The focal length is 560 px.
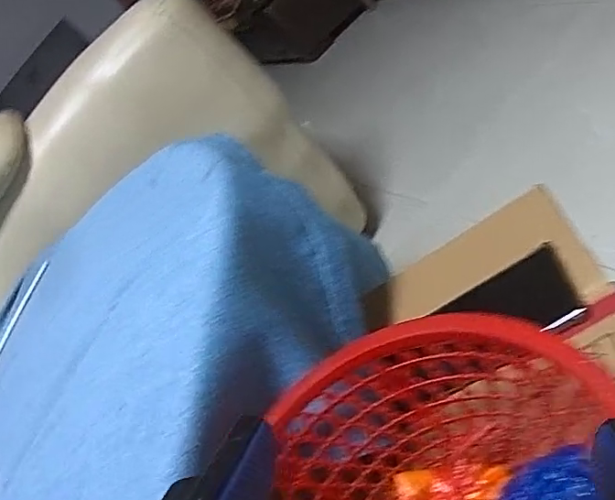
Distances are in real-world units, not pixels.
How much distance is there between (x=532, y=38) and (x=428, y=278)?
128.4 centimetres

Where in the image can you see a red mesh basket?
(327, 451)

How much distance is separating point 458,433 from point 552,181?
90.2 cm

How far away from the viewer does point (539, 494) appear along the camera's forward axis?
224mm

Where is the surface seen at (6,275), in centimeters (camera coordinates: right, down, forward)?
(-53.8, 3.8, 89.6)

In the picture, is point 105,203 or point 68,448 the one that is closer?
point 68,448

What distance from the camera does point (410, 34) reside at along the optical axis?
2061 millimetres

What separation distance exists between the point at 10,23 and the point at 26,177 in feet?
13.387

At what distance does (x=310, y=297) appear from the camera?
1.275ft

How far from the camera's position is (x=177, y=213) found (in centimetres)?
48.4

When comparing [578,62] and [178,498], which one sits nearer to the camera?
[178,498]

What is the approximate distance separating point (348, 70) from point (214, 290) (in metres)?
2.061

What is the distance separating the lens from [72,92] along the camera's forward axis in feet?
2.887

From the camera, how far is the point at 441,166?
1369 millimetres

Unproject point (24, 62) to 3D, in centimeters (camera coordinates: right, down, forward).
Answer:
(-240.9, -151.8, 407.0)

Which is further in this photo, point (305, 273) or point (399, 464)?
point (305, 273)

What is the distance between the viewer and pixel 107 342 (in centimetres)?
42.7

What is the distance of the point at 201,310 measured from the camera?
332 millimetres
